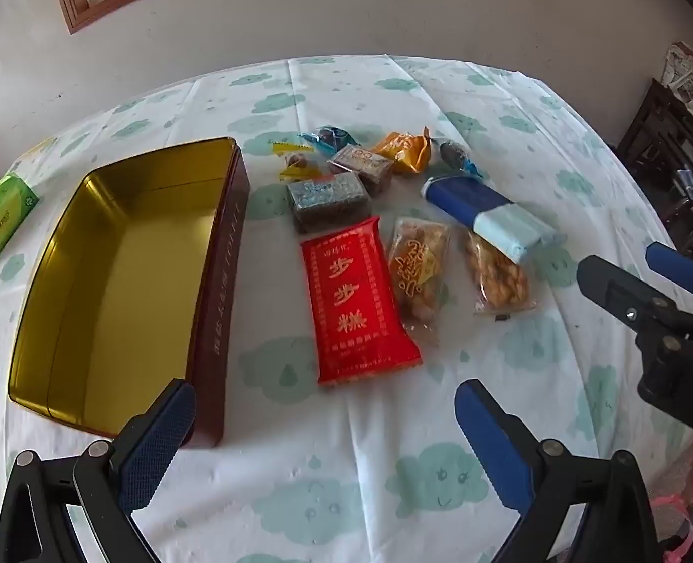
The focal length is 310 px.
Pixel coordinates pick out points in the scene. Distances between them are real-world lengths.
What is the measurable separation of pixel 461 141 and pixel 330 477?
34.8cm

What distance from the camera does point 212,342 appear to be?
159 millimetres

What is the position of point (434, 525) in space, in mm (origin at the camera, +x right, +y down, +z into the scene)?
(56, 144, 136)

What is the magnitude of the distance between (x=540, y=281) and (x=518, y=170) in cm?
14.6

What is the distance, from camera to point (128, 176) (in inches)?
9.06

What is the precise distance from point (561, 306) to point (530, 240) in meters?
0.077

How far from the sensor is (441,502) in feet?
0.472

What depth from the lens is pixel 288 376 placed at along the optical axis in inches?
7.18

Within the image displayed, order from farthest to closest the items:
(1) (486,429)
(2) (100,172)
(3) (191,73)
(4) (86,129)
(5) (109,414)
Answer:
(3) (191,73) > (4) (86,129) > (2) (100,172) > (5) (109,414) > (1) (486,429)

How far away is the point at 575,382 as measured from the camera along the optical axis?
0.179 m

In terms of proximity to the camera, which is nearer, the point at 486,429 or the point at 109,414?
the point at 486,429

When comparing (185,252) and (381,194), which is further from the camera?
(381,194)

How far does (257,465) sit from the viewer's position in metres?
0.153

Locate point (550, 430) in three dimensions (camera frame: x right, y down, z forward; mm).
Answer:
(145, 101, 163)

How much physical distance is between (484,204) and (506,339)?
0.102 m

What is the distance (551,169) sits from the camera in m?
0.304

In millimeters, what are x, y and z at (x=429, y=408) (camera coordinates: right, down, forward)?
(52, 77, 174)

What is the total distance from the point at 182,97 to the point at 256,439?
1.616 feet

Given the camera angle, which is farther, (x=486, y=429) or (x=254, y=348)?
(x=254, y=348)

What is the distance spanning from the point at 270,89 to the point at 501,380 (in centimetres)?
44.2

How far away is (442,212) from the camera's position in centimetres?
25.4

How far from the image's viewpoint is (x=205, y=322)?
0.153 meters

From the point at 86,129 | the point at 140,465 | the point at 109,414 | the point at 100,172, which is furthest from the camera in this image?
the point at 86,129
